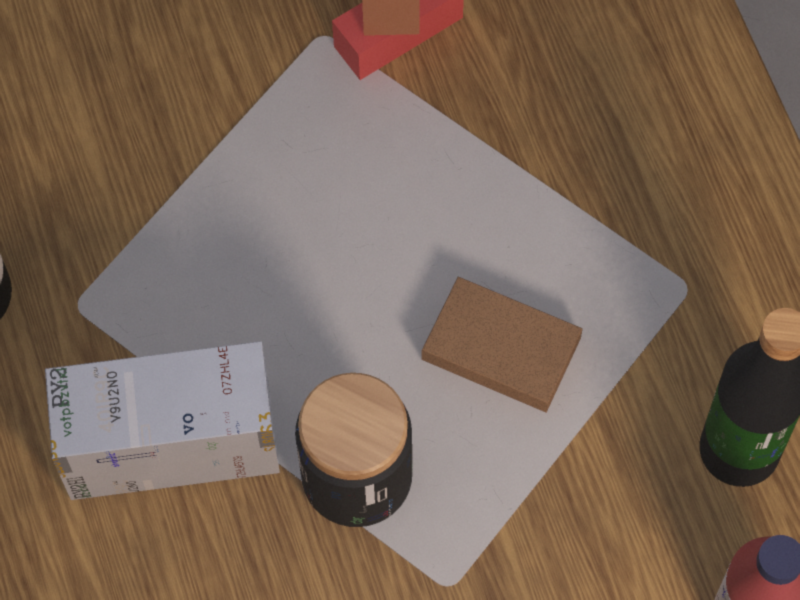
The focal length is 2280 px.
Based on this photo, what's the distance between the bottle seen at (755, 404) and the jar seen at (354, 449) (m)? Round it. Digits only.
0.3
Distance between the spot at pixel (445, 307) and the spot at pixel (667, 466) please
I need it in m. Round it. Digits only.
0.2
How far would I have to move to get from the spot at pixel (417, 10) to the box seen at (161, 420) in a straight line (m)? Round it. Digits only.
0.4
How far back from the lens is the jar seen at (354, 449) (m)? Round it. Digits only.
1.6
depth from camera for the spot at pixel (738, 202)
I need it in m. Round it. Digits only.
1.8
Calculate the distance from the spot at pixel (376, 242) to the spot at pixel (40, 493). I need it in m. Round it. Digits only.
0.3
